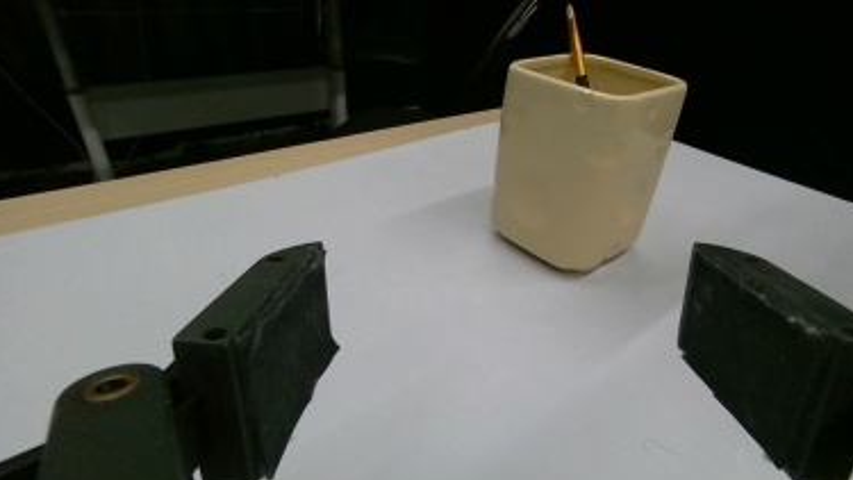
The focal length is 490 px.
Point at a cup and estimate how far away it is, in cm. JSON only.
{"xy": [585, 137], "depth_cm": 25.1}
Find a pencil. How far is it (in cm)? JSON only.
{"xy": [578, 62], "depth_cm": 30.5}
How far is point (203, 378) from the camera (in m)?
0.07
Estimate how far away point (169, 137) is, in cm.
177.5
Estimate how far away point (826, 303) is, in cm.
8.0
